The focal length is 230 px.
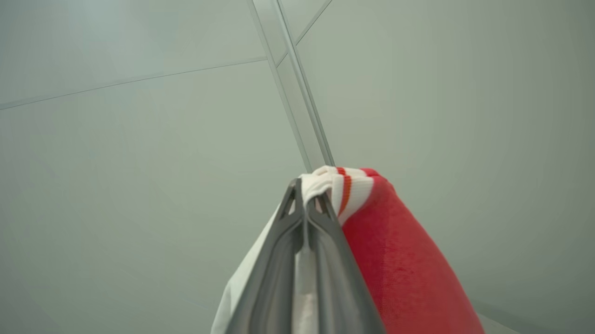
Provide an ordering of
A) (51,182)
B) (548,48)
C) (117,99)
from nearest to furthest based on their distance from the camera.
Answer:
1. (548,48)
2. (51,182)
3. (117,99)

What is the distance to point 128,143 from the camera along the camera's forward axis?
71.7 cm

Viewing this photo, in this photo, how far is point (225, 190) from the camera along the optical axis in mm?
825

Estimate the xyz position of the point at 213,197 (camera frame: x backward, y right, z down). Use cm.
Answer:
(-80.6, -29.0, 11.1)

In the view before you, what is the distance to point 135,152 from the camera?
0.725 meters

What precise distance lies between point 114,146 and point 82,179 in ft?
0.417

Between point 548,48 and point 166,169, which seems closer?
point 548,48

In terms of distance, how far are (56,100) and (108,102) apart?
0.425ft

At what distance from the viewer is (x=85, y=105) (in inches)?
26.51

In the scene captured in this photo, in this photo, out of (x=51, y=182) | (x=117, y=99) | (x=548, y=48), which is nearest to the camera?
(x=548, y=48)

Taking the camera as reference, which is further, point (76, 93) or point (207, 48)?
point (207, 48)

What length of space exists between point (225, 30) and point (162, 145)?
1.488ft

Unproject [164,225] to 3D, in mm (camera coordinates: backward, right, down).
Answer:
(-750, -434, 194)

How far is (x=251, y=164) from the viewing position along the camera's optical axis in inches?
33.29

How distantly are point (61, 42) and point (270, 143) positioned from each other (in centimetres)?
66.3

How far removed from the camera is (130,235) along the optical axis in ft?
2.302

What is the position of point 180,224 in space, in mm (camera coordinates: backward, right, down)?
(-770, -390, 197)

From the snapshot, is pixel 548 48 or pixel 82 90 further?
pixel 82 90

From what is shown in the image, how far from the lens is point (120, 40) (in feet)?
2.314

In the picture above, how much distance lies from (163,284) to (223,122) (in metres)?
0.571

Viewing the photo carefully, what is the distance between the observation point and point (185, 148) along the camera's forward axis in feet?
2.565

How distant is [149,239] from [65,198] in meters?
0.253

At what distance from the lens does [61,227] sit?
0.594 metres
